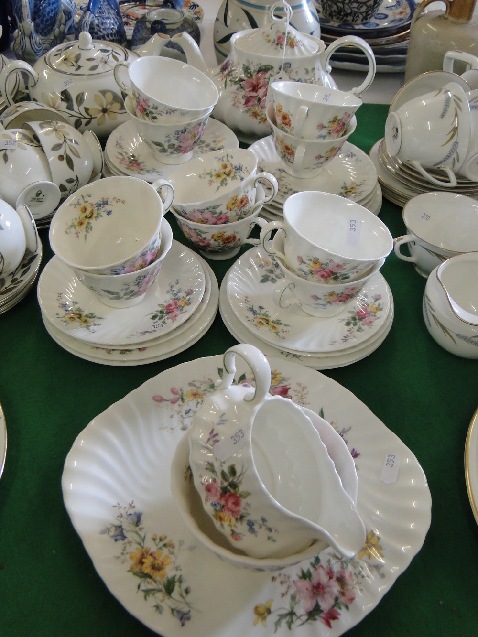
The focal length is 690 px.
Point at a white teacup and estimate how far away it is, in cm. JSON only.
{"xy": [328, 237], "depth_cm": 67.9}
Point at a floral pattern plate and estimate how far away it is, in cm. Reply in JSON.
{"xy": [154, 344], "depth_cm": 62.1}
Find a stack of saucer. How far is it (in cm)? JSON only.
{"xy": [137, 322], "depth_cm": 63.0}
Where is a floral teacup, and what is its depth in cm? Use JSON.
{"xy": [220, 187], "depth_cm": 73.8}
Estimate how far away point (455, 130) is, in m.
0.768
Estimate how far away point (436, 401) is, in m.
0.636
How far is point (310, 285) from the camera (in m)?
0.615
